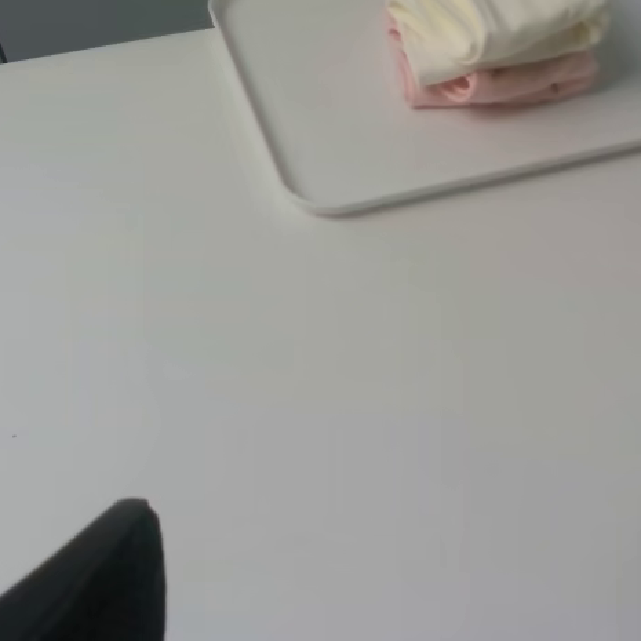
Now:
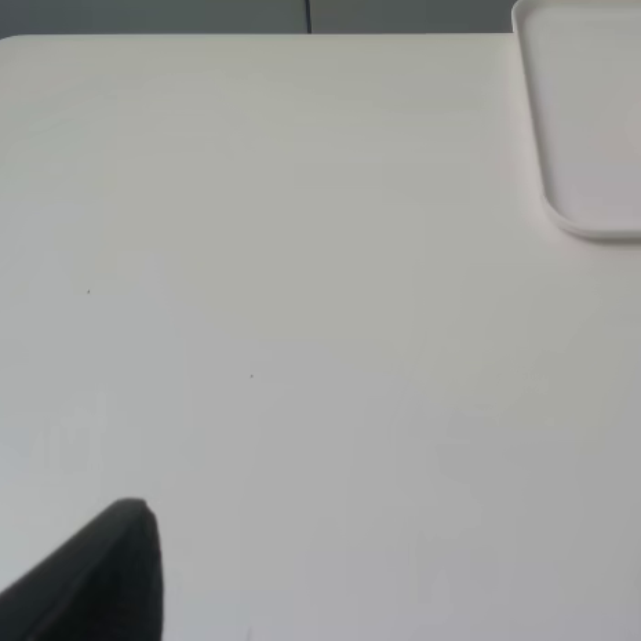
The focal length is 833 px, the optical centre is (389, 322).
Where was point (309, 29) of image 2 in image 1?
[0, 60]
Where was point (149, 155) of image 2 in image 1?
out of view
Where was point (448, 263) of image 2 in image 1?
[202, 272]
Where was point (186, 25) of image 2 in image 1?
out of view
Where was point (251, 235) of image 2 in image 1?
out of view
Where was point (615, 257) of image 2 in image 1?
[363, 228]
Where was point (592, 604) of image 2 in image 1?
[411, 562]
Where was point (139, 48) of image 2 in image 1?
out of view
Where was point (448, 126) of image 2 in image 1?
[170, 133]
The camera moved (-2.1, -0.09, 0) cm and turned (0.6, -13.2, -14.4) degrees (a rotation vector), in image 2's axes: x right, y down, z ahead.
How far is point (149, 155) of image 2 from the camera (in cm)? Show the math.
Same point in image 1: out of view, so can't triangulate
Depth by eye: about 53.8 cm
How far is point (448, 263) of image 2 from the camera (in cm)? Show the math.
Same point in image 1: (202, 272)
Lens distortion: small
Corrected for the turn = (202, 272) rotated by (-0.6, 13.2, 14.4) degrees = (412, 262)
Parallax in x = 412 - 448 = -36 px
Pixels from centre = 412 - 389 = 23 px
Depth = (focal length * move right - pixels from centre * move ahead) / parallax = (833 * (-2.1) - 23 * 0) / (-36) = (-1749.3 - 0) / (-36) = -1749.3 / (-36) = 48.6 cm
